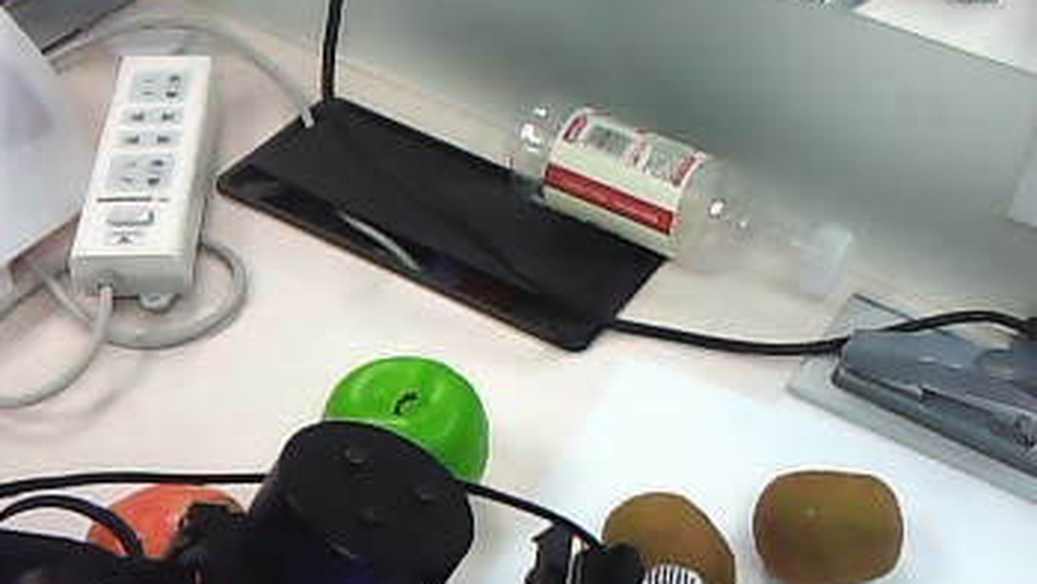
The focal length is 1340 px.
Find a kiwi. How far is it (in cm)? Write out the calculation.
Position in the image: (825, 526)
Edges: (754, 532), (902, 532)
Apparent span = 902 - 754 = 148 px
Physical span: about 6.9 cm
Distance = focal length * physical span / apparent span = 1340 * 6.9 / 148 = 62.5 cm
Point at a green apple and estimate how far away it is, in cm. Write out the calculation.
Position in the image: (416, 398)
Edges: (349, 374), (486, 436)
Apparent span = sqrt((486 - 349)^2 + (436 - 374)^2) = 150 px
Physical span: about 7.2 cm
Distance = focal length * physical span / apparent span = 1340 * 7.2 / 150 = 64.3 cm
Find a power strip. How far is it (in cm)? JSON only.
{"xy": [134, 244], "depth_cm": 72.8}
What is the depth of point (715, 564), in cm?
61.0
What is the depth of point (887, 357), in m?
0.714
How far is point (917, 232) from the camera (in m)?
0.761
